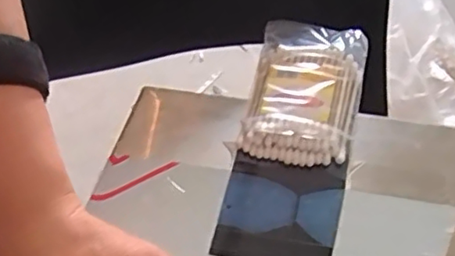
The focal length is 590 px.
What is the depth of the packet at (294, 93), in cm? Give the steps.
Edges: (321, 26), (289, 166)
True size ≈ 8.7 cm
Apparent size = √((321 − 289)² + (166 − 26)²) = 144 px
Depth = focal length × true size / apparent size = 590 × 8.7 / 144 = 35.6 cm
